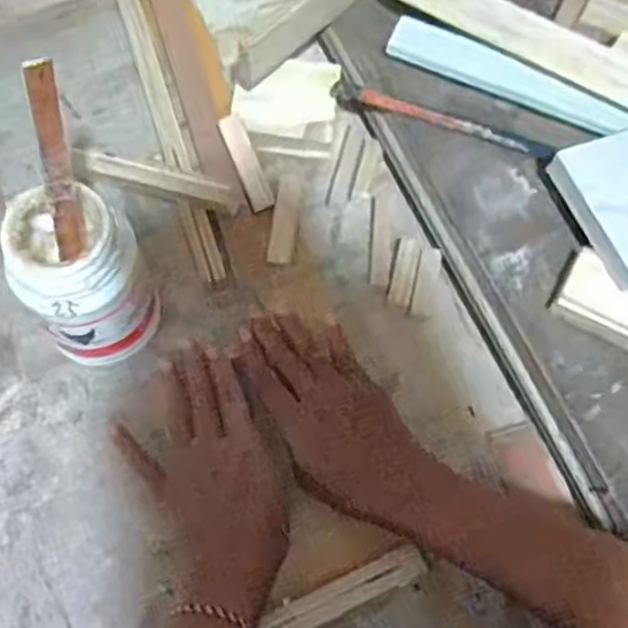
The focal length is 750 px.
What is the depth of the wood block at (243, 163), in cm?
56.2
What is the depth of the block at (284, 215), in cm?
55.9
